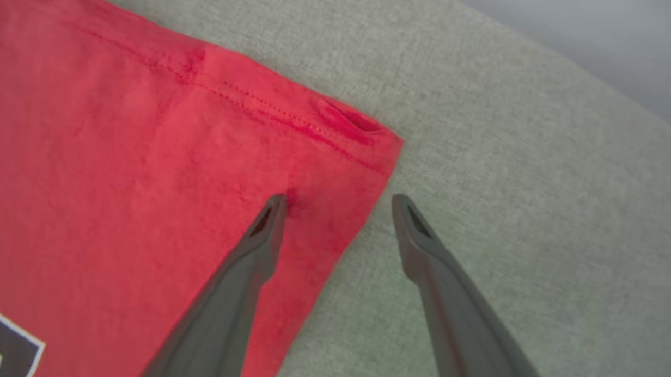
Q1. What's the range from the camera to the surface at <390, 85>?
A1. 11.9 centimetres.

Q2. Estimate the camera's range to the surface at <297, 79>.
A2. 11.6 centimetres.

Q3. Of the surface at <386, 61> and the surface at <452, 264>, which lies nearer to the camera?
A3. The surface at <452, 264>.

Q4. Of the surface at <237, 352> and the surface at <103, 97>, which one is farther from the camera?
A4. The surface at <103, 97>.

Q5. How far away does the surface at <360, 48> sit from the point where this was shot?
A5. 11.8 centimetres.

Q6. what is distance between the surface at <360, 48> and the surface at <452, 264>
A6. 9.8 centimetres.

